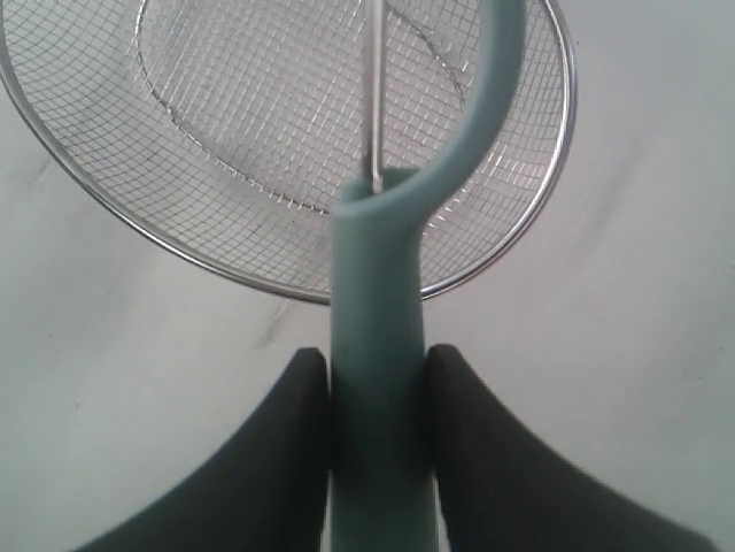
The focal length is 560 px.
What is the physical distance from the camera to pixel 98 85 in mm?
353

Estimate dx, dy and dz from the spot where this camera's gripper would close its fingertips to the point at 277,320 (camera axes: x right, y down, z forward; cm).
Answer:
(-5.3, 0.9, 22.1)

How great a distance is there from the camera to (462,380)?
97 millimetres

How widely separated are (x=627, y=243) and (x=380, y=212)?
0.815ft

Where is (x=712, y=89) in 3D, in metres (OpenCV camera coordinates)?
(0.182, -0.086, 0.301)

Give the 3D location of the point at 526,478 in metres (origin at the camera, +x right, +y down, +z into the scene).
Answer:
(0.019, 0.027, 0.068)

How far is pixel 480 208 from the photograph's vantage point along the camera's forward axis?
1.047 feet

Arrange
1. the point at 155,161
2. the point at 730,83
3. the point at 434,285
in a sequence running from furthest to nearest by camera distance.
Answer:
1. the point at 155,161
2. the point at 730,83
3. the point at 434,285

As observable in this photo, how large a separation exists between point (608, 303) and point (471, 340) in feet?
0.251

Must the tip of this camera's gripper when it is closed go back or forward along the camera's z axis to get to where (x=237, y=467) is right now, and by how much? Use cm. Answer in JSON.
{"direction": "back", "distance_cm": 4.1}

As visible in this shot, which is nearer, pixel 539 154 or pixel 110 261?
pixel 539 154

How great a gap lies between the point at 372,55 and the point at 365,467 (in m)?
0.267

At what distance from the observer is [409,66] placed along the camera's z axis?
32.2 centimetres

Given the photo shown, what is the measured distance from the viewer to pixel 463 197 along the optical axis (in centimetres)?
31.9

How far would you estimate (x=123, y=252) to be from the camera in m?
0.356

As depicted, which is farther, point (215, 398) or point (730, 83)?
point (215, 398)

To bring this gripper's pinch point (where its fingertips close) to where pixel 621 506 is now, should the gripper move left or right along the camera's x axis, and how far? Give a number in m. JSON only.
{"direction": "right", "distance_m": 0.028}

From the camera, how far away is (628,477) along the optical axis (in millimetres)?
311

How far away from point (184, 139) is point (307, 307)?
0.127 meters

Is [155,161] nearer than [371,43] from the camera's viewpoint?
No

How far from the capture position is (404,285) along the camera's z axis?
104 mm

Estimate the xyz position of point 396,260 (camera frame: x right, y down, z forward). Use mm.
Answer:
(6, 2, 103)

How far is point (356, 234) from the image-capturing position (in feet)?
0.339

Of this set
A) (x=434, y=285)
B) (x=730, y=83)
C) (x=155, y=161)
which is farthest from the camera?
(x=155, y=161)

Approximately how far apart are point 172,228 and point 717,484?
0.338 metres

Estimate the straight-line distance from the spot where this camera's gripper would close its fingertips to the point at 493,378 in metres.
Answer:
0.218

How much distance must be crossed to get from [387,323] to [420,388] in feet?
0.046
